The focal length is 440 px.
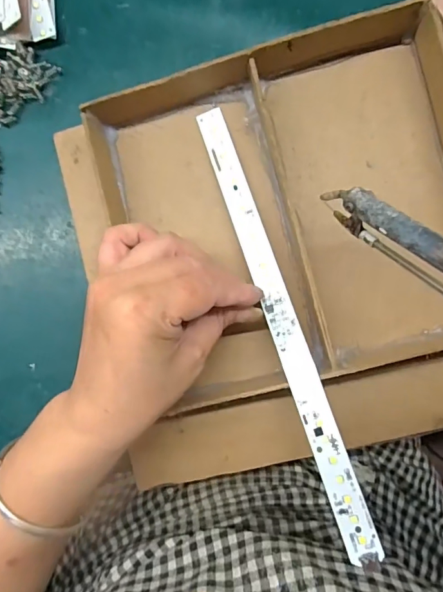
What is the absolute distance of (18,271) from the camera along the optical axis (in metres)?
0.32

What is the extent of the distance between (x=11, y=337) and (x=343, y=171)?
25.9 cm

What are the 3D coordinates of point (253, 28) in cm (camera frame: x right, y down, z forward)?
(2.2, -18.2, 29.8)

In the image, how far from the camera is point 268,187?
29.5 cm

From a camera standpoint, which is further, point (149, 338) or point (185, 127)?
point (185, 127)

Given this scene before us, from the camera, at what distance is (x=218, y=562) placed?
25.7cm

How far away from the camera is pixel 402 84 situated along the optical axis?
0.28 m

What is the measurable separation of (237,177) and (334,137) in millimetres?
69

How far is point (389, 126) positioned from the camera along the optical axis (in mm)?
284

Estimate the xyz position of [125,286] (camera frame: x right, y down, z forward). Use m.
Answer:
(-0.047, -0.005, 0.218)

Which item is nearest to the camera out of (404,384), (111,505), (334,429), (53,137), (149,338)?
(149,338)

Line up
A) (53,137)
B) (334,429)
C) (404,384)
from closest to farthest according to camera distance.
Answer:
(334,429)
(404,384)
(53,137)

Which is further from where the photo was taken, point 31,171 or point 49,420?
point 31,171

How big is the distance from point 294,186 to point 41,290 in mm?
193

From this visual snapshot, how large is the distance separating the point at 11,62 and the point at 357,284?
289 millimetres

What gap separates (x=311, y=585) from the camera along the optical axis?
225 millimetres

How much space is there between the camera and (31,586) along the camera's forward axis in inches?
10.59

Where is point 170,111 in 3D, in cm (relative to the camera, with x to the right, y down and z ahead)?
(-3.5, -12.8, 30.5)

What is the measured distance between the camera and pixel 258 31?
0.30 metres

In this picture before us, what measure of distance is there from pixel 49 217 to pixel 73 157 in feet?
0.15

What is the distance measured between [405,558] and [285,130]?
11.44 inches

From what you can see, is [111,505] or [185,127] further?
[111,505]

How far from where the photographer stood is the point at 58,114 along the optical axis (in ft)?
1.05
